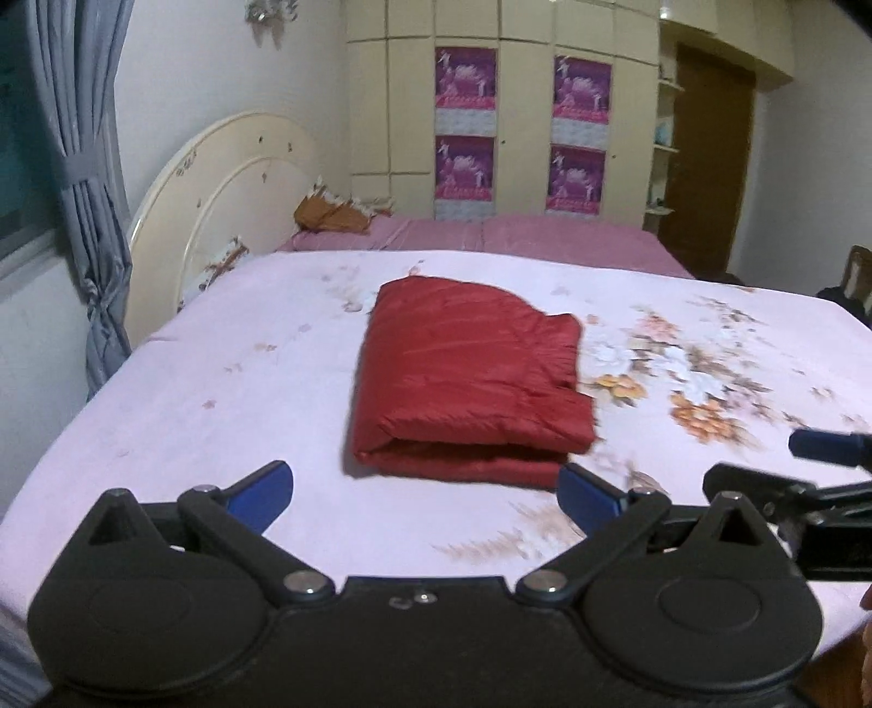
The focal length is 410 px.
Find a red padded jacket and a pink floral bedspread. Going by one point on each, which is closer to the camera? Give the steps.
Red padded jacket: at (468, 381), depth ≈ 36.6 cm
Pink floral bedspread: at (217, 413), depth ≈ 42.0 cm
Depths: 36.6 < 42.0
Closer to the camera: red padded jacket
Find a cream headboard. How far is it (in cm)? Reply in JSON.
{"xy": [217, 217], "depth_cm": 112.9}
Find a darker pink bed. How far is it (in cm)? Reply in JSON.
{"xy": [490, 236], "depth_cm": 178.9}
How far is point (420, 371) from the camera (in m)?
0.379
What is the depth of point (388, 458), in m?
0.349
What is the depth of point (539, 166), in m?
2.311
